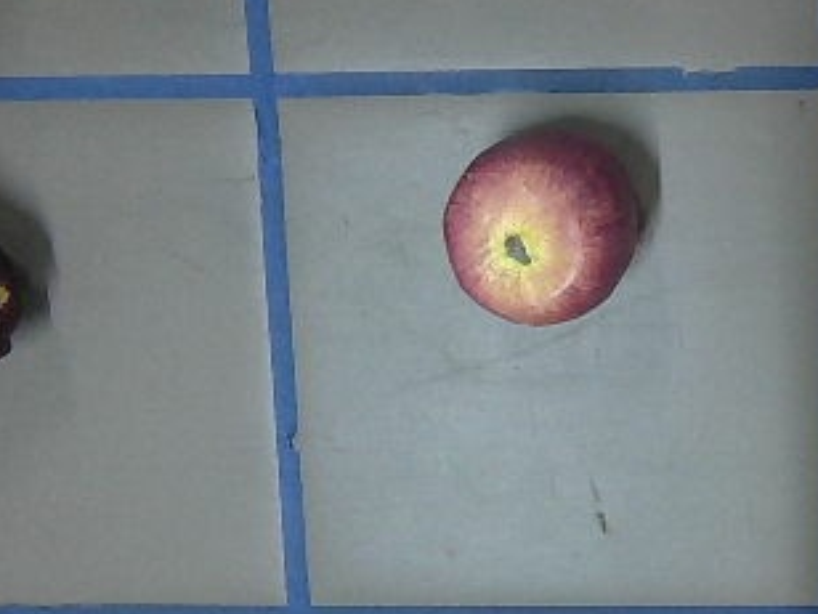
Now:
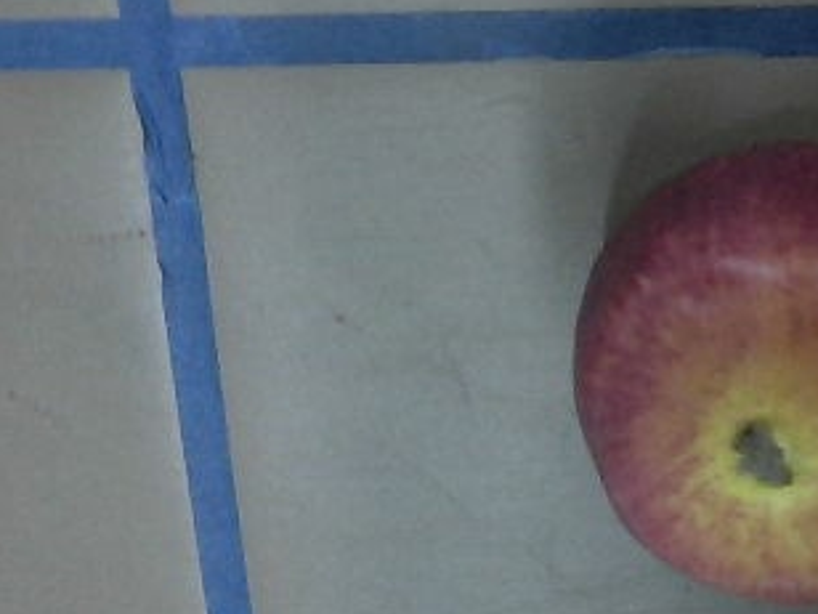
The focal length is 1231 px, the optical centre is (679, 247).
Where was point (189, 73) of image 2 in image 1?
[281, 100]
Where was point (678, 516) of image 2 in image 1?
[481, 277]
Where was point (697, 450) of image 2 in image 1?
[489, 246]
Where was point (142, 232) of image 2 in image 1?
[253, 178]
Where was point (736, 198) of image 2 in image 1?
[513, 143]
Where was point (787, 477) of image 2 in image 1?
[526, 258]
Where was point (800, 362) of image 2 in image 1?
[531, 207]
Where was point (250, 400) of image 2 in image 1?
[300, 262]
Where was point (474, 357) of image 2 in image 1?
[410, 241]
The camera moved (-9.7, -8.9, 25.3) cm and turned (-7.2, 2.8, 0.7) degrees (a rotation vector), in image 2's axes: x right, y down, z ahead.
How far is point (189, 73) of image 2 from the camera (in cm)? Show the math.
Same point in image 1: (281, 100)
Lens distortion: small
Without the rotation = (281, 100) rotated by (7.2, -2.8, -0.7) degrees = (200, -59)
Parallax in y = -59 − 73 = -132 px
Pixels from centre = -59 − 247 = -306 px
Depth = (focal length × move down − pixels from centre × move ahead) / parallax = (1231 × (-8.9) − (-306) × 25.3) / (-132) = (-10955.9 − (-7741.8)) / (-132) = -3214.1 / (-132) = 24.3 cm
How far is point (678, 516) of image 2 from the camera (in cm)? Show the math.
Same point in image 1: (481, 277)
Lens distortion: small
Without the rotation = (481, 277) rotated by (7.2, -2.8, -0.7) degrees = (417, 124)
Parallax in y = 124 − 516 = -392 px
Pixels from centre = 124 − 247 = -123 px
Depth = (focal length × move down − pixels from centre × move ahead) / parallax = (1231 × (-8.9) − (-123) × 25.3) / (-392) = (-10955.9 − (-3111.9)) / (-392) = -7844 / (-392) = 20.0 cm
